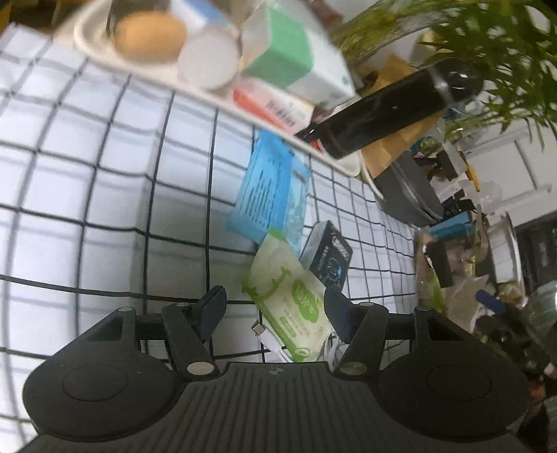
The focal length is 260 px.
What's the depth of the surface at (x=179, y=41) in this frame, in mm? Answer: 167
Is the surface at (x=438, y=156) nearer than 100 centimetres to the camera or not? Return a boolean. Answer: true
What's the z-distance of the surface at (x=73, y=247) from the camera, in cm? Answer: 11.5
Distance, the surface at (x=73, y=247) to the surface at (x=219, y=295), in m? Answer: 0.092
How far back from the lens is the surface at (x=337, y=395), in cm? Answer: 5.0
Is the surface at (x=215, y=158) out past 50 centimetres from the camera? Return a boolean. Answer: false
